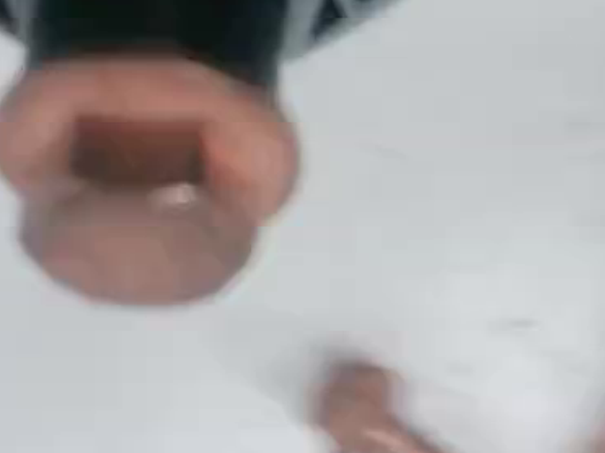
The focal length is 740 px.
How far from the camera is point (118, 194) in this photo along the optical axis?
0.317 feet

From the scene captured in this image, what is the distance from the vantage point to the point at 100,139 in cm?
10.0

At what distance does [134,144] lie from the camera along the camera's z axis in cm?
9.9

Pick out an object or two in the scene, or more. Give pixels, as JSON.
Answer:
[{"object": "copper bolt", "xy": [142, 176]}]

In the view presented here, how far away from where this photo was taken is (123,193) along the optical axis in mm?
96
